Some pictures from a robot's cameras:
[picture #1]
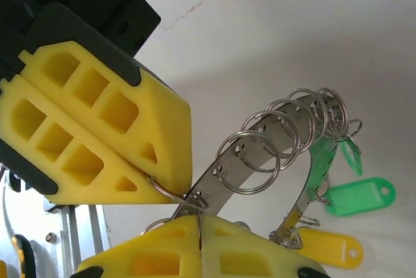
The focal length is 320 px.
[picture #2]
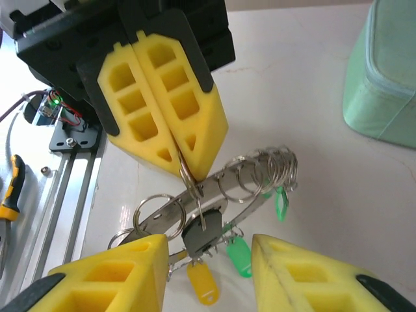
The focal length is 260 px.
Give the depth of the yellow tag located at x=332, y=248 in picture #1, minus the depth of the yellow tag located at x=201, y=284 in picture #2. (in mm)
-36 millimeters.
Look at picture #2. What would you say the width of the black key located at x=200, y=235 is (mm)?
Approximately 22 millimeters.
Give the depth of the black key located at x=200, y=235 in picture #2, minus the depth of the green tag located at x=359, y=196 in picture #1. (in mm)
-107 millimeters.
